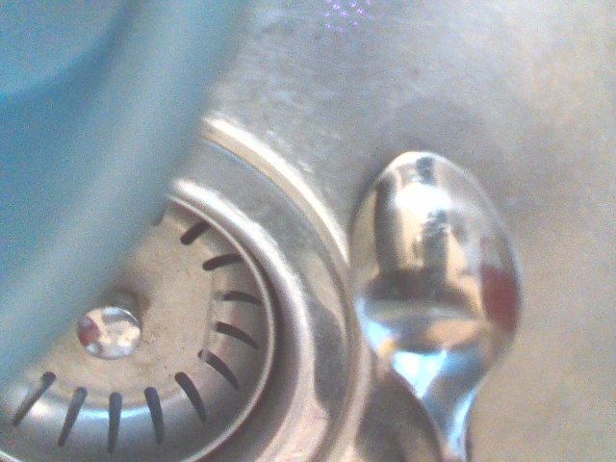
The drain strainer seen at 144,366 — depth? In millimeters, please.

153

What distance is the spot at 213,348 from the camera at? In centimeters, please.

15.3

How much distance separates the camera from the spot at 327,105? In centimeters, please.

11.9

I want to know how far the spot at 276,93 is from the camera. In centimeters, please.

11.7

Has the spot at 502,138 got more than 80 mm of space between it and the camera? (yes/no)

yes

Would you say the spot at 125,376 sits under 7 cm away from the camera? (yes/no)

no

